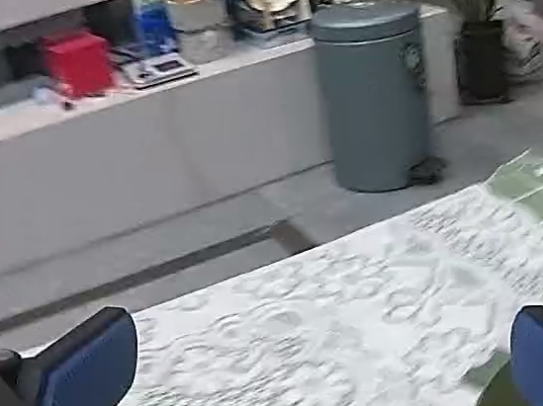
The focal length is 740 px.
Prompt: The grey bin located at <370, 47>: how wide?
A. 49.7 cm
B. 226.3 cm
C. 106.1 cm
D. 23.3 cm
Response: D

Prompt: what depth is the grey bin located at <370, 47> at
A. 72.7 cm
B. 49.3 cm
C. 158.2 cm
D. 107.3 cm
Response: C

